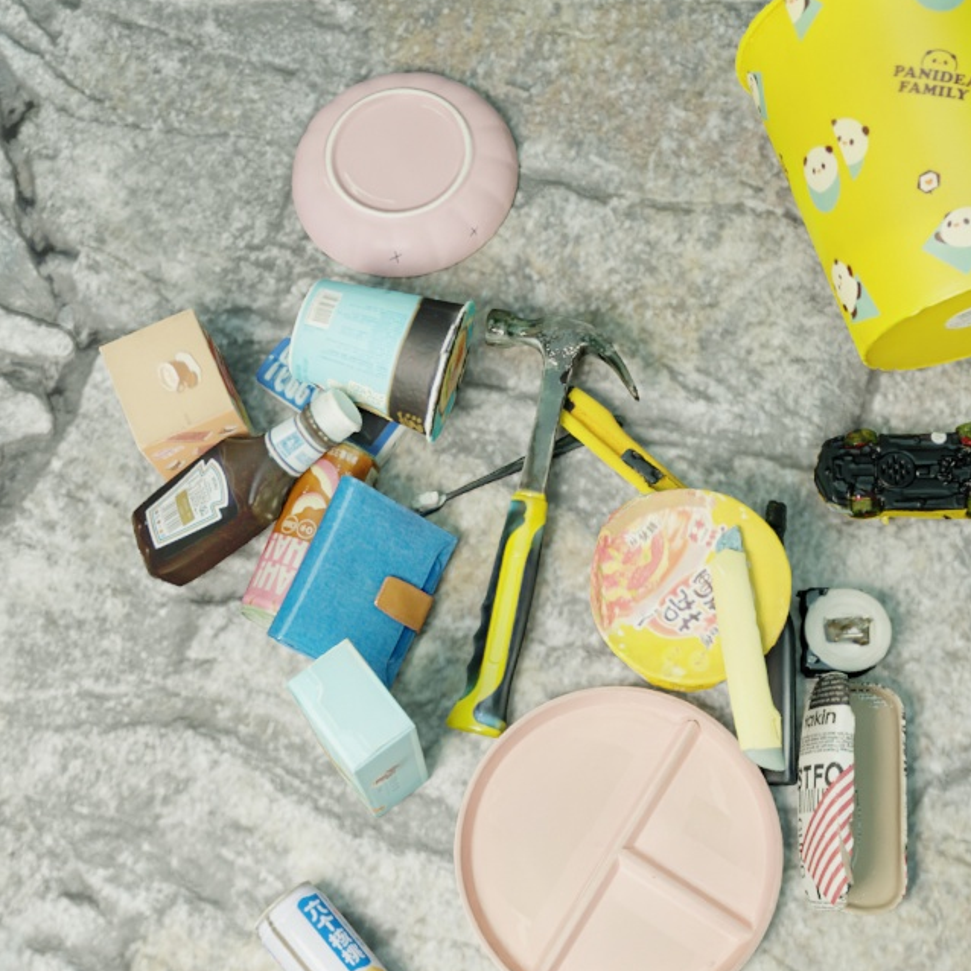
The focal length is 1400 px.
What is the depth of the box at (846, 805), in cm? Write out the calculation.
Edge pixels: (845, 675), (845, 909)
Actual size ≈ 16.3 cm
Size in the image = 909 - 675 = 234 px
Depth = focal length × actual size / size in the image = 1400 × 16.3 / 234 = 97.5 cm
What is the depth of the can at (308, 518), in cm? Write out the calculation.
Edge pixels: (357, 445), (242, 611)
Actual size ≈ 15.2 cm
Size in the image = √((357 - 242)² + (611 - 445)²) = 202 px
Depth = focal length × actual size / size in the image = 1400 × 15.2 / 202 = 105.3 cm
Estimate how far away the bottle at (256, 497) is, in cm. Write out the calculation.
Edge pixels: (142, 558), (354, 403)
Actual size ≈ 19.5 cm
Size in the image = √((354 - 142)² + (558 - 403)²) = 263 px
Depth = focal length × actual size / size in the image = 1400 × 19.5 / 263 = 103.8 cm
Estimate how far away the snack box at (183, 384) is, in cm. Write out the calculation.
Edge pixels: (145, 326), (200, 455)
Actual size ≈ 10.8 cm
Size in the image = √((200 - 145)² + (455 - 326)²) = 140 px
Depth = focal length × actual size / size in the image = 1400 × 10.8 / 140 = 108.0 cm
